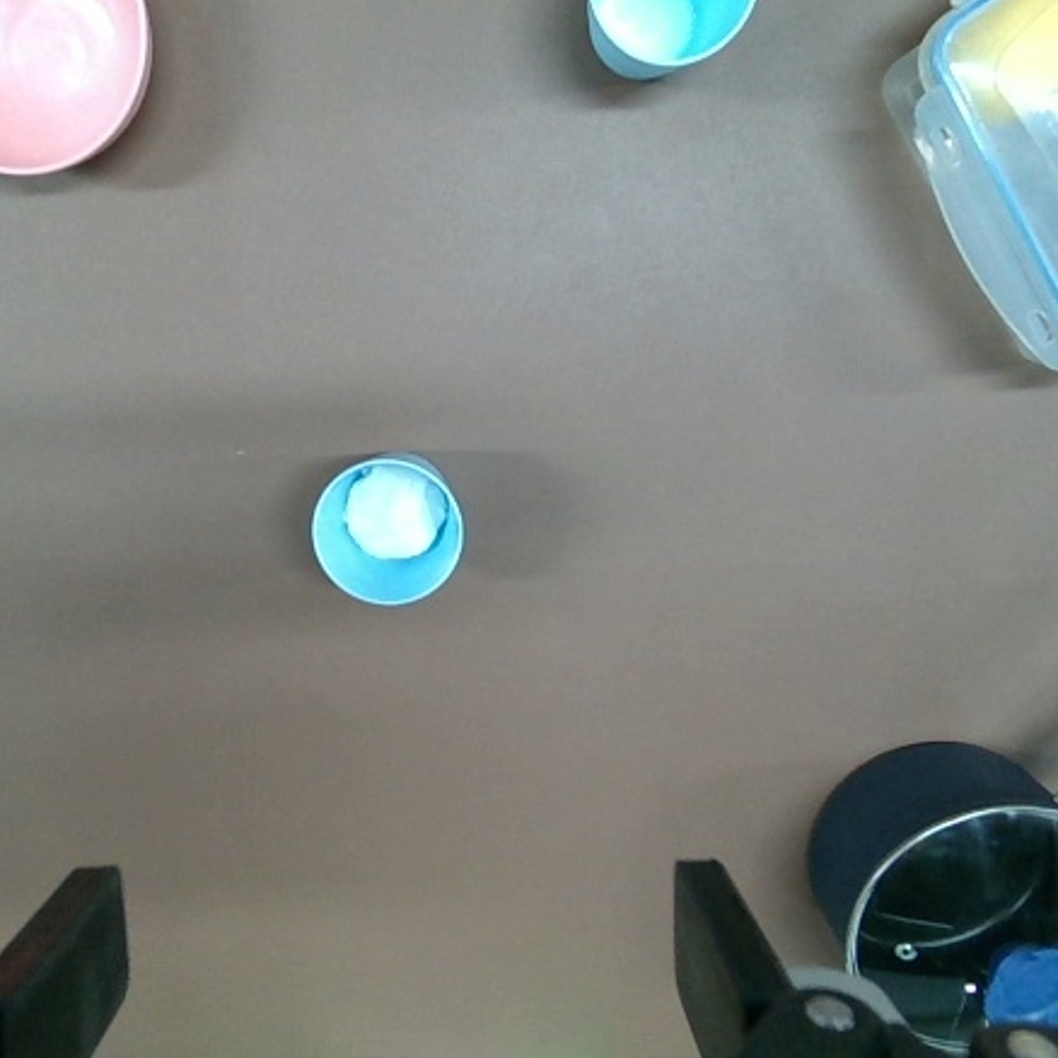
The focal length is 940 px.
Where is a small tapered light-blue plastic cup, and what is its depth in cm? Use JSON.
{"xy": [380, 580], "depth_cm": 55.3}
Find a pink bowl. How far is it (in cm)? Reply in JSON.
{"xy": [15, 54], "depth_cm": 49.2}
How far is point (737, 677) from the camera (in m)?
0.584
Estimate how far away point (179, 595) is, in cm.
58.0
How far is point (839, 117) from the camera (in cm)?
50.1
